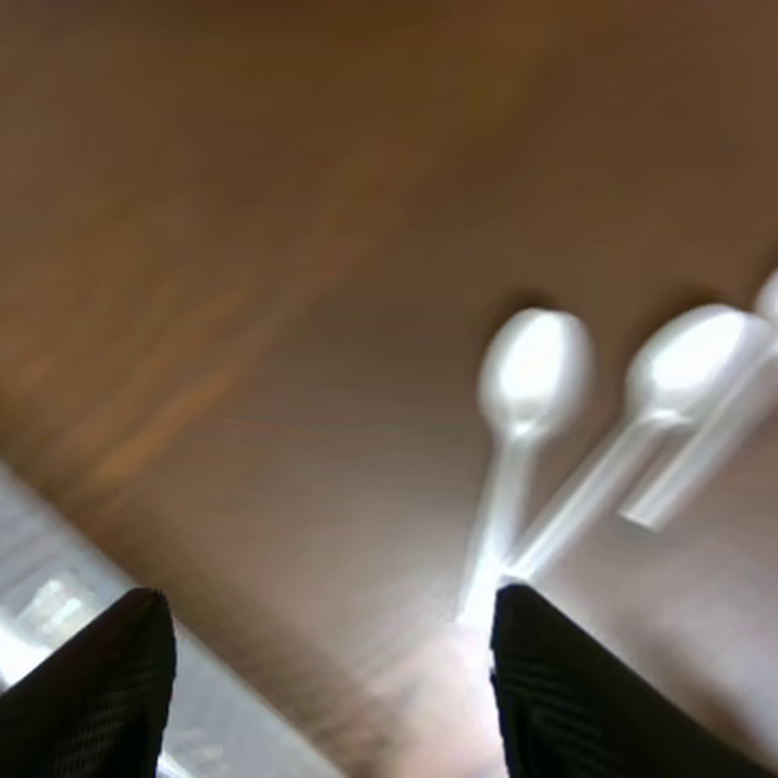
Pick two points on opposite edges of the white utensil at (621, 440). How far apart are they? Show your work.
Real span ~ 16.9 cm
Edges: (508, 571), (735, 310)
Span in the image = sqrt((735 - 508)**2 + (571 - 310)**2) = 346 px
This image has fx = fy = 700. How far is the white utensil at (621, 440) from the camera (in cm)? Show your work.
Distance = focal length * real span / span in the image = 700 * 16.9 / 346 = 34.2 cm
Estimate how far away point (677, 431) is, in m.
0.343
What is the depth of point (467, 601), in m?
0.368
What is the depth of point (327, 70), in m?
0.344
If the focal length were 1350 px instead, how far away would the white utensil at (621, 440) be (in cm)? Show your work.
Distance = focal length * real span / span in the image = 1350 * 16.9 / 346 = 65.9 cm
